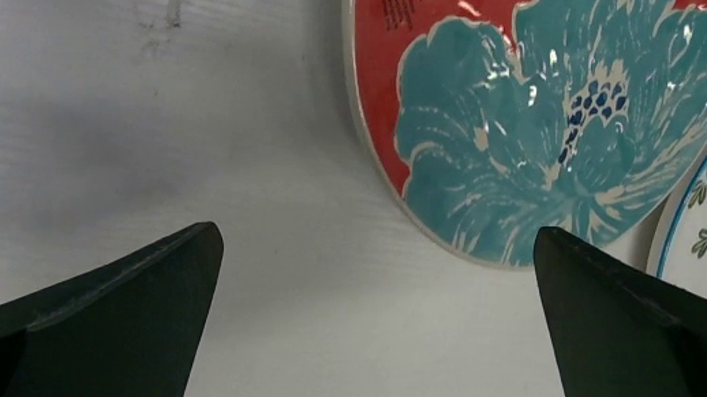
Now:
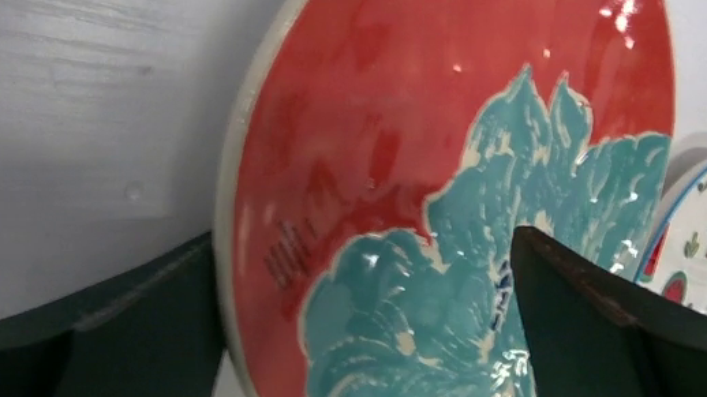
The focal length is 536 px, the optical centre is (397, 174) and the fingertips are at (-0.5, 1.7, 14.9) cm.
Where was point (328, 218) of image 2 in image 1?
out of view
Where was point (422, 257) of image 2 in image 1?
[506, 61]
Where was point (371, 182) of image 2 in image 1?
out of view
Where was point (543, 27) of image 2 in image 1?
out of view
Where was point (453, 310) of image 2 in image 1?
[526, 127]
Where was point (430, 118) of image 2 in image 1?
out of view
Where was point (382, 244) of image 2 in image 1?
[473, 33]
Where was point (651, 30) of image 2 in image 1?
out of view
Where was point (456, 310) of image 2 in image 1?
[529, 128]
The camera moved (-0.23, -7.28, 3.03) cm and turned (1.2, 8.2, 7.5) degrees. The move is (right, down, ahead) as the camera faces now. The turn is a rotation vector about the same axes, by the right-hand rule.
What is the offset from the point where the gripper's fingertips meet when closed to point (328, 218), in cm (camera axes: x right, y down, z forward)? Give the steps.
Same point in image 1: out of view, so can't triangulate
Depth ~ 15.2 cm
Right of the camera = (x - centre x) * depth / focal length = (328 - 397) * 15.2 / 536 = -2.0 cm
Down from the camera = (y - centre y) * depth / focal length = (218 - 174) * 15.2 / 536 = 1.2 cm
From the fingertips = (right, down, depth) - fingertips = (-2.0, 1.2, 15.2) - (-0.5, 1.7, 14.9) = (-1.5, -0.5, 0.3) cm
If I closed now, would that point be between the fingertips? yes
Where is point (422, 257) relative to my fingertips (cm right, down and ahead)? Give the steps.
Same point in image 1: (506, 61)
Lens distortion: small
Without the rotation = (506, 61) rotated by (-1.2, -8.2, -7.5) degrees = (413, 66)
Parallax in y = 66 - 257 = -191 px
Pixels from centre = 66 - 174 = -108 px
Depth = (focal length * move down - pixels from centre * move ahead) / parallax = (536 * (-7.28) - (-108) * 3.03) / (-191) = (-3902.08 - (-327.24)) / (-191) = -3574.84 / (-191) = 18.7 cm
Right of the camera = (x - centre x) * depth / focal length = (422 - 397) * 18.7 / 536 = 0.9 cm
Down from the camera = (y - centre y) * depth / focal length = (257 - 174) * 18.7 / 536 = 2.9 cm
From the fingertips = (right, down, depth) - fingertips = (0.9, 2.9, 18.7) - (-0.5, 1.7, 14.9) = (1.4, 1.2, 3.8) cm
If I closed now, would that point be between the fingertips? no
